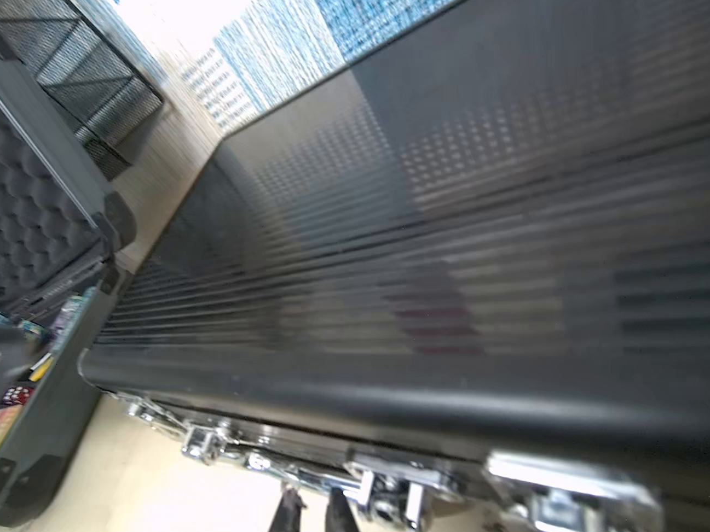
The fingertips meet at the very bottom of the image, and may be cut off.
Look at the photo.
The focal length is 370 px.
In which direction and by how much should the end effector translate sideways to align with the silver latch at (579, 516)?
right by 5.5cm
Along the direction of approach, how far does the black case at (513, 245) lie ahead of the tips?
3.0cm
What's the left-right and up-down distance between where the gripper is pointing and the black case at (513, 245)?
right by 5.1cm; up by 5.8cm
